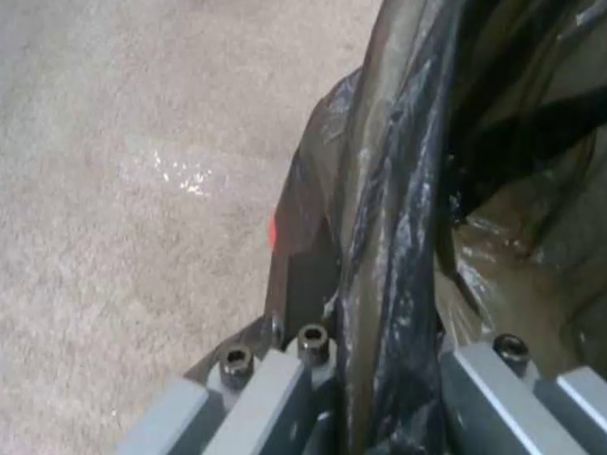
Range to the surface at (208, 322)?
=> 36.2 cm
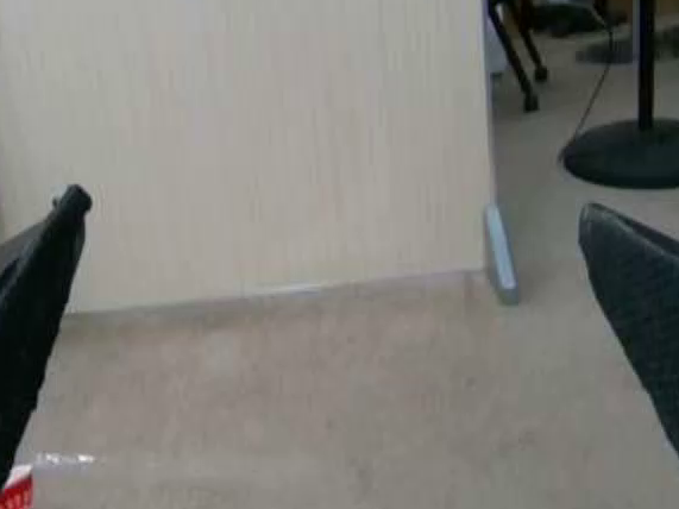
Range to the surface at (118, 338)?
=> 122.4 cm
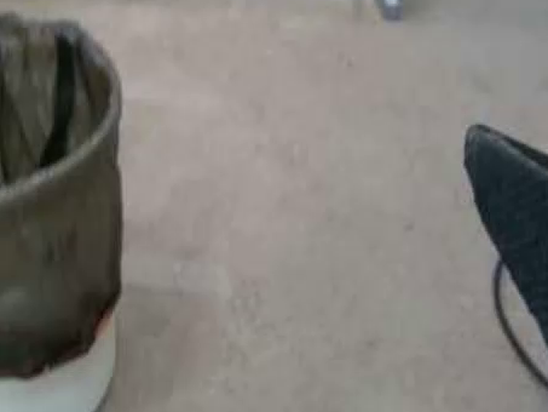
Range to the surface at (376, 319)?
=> 72.8 cm
